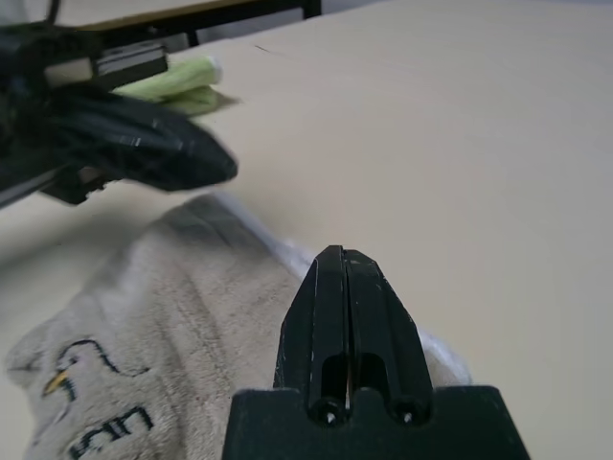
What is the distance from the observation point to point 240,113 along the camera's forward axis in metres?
0.415

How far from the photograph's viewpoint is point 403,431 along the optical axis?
60 mm

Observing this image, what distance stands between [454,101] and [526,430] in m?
0.360

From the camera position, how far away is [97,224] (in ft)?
0.879

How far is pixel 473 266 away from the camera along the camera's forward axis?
0.724 feet

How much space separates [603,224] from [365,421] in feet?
0.870

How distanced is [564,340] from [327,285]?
150 millimetres

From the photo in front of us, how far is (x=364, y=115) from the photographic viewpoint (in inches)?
15.65

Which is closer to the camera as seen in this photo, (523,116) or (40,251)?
(40,251)

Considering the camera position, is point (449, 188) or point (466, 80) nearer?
point (449, 188)

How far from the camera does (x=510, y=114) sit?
38.5 cm

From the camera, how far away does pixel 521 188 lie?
0.923 feet

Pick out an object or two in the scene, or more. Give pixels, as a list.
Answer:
- towel (163,315)

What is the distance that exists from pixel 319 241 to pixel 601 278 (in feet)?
0.535

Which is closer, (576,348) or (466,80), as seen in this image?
(576,348)

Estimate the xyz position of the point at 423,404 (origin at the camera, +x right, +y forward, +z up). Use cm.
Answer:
(2.2, 6.8, -3.1)

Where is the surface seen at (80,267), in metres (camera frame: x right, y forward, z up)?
(-0.139, 0.234, -0.022)

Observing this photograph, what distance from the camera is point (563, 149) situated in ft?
1.062
